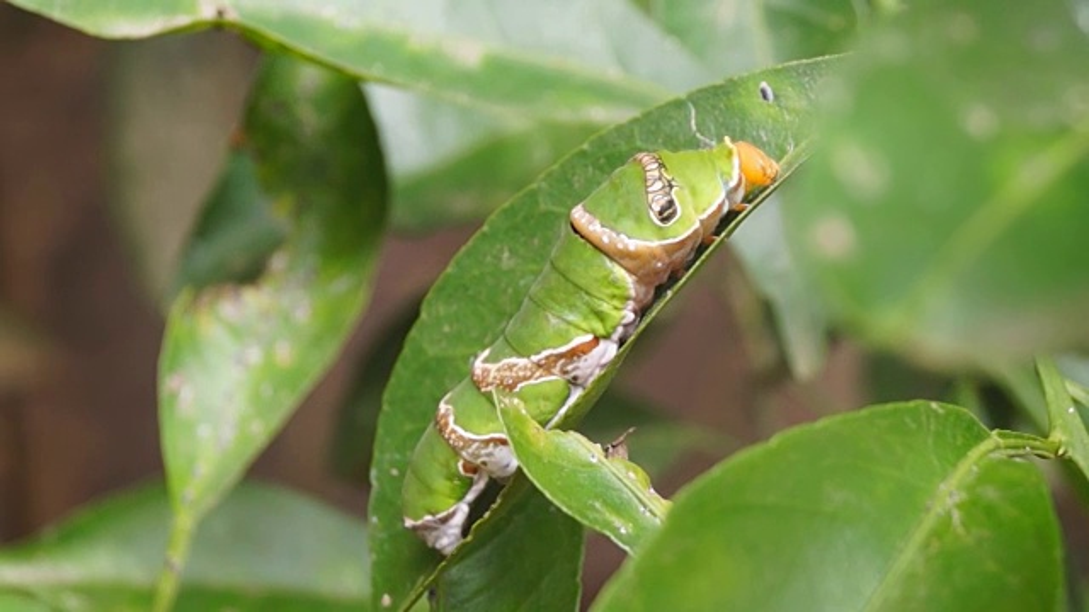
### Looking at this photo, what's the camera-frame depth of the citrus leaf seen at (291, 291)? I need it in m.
0.193 m.

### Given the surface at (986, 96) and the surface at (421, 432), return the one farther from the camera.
The surface at (421, 432).

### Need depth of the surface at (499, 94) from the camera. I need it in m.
0.172 m.

